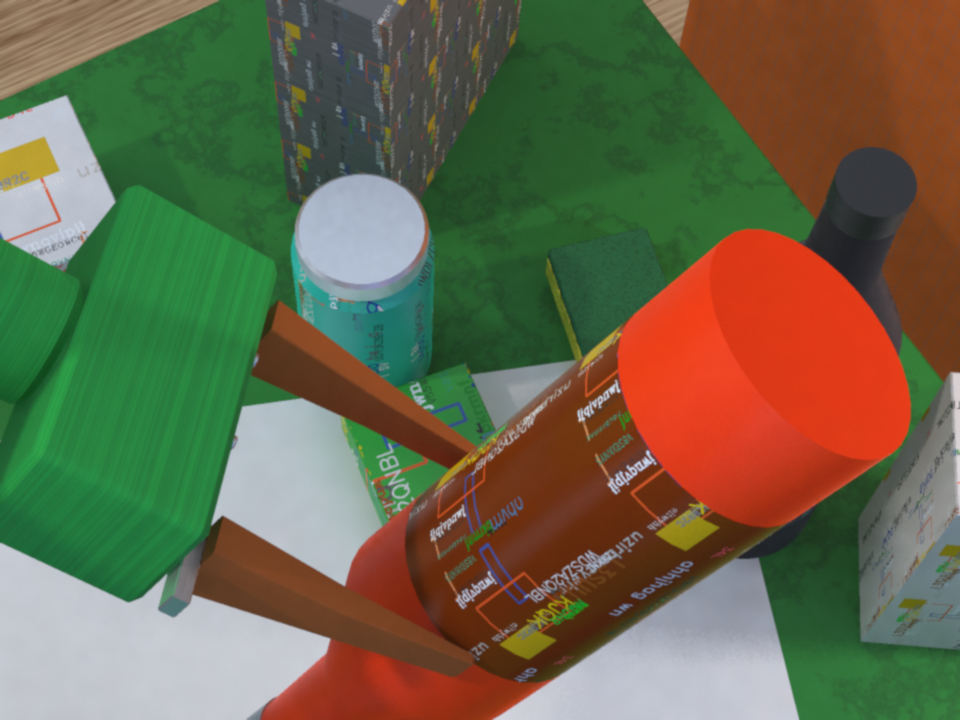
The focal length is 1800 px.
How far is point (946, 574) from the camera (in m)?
0.802
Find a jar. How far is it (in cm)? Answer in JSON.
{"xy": [368, 273], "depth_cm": 82.4}
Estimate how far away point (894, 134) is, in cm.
122.6
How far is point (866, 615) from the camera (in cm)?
88.7
